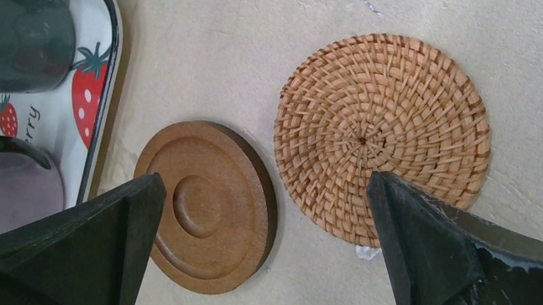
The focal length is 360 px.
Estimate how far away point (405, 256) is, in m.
0.114
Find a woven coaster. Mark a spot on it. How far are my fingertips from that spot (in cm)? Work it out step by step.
Where the fingertips would meet: at (267, 181), depth ≈ 14.8 cm
Woven coaster: at (382, 136), depth ≈ 17.5 cm
Forward = object depth - fingertip depth = 17.5 - 14.8 = 2.7 cm
Right of the fingertips ≈ 5.5 cm
Down from the fingertips ≈ -1.8 cm
Distance = √(forward² + right² + down²) = √(2.7² + 5.5² + (-1.8)²) = 6.4 cm
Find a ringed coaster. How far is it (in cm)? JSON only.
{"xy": [205, 217], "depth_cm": 22.8}
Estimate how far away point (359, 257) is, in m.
0.188
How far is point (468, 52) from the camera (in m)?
0.161
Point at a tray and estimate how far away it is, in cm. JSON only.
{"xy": [98, 92], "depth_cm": 27.1}
